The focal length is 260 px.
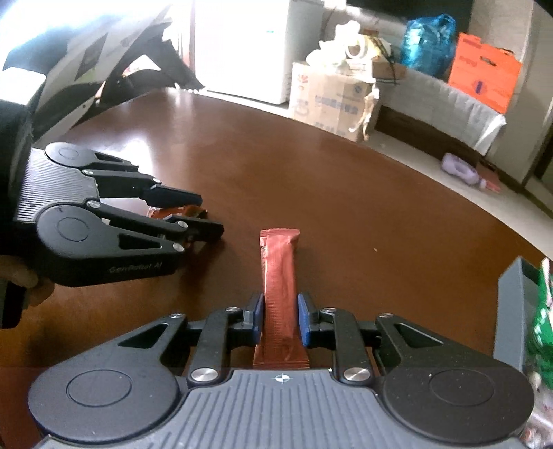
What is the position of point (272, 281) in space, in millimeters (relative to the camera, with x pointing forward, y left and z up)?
(139, 6, -24)

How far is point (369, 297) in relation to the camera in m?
0.18

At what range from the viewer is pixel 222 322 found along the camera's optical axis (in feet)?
0.29

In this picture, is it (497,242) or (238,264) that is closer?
(238,264)

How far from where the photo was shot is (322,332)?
93 millimetres

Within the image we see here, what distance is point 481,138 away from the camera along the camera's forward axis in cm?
112.9

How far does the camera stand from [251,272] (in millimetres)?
187

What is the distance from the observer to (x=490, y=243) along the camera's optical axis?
9.18 inches

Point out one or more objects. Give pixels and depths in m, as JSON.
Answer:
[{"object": "brown table", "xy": [311, 180], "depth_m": 0.272}, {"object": "long red snack bar", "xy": [280, 276], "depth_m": 0.141}]

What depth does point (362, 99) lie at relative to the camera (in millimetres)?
1148

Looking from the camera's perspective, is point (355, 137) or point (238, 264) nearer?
point (238, 264)

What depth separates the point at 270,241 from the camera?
168mm

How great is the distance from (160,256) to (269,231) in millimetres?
84

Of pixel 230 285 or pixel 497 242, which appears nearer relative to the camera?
pixel 230 285

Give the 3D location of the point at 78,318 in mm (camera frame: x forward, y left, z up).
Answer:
(141, 154, -62)

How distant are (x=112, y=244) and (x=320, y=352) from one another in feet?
0.40

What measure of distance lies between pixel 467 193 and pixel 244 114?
1.38 metres

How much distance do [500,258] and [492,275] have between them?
0.136 feet
